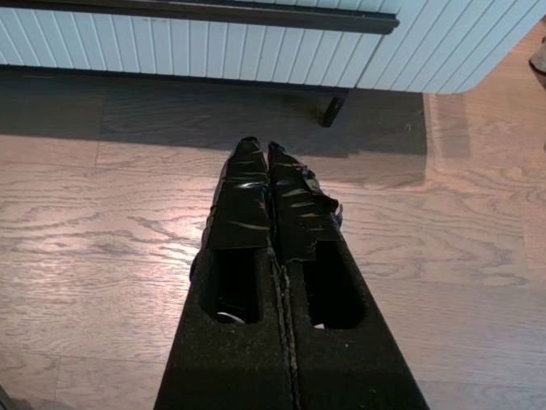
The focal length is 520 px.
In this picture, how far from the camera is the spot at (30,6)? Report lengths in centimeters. 50 cm
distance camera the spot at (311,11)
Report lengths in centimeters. 52 cm
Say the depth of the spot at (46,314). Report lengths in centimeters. 66 cm
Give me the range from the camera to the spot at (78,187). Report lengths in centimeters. 71 cm
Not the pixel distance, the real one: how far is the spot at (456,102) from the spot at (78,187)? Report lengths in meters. 0.57 m
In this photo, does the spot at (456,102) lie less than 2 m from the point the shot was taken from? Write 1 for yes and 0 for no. 1
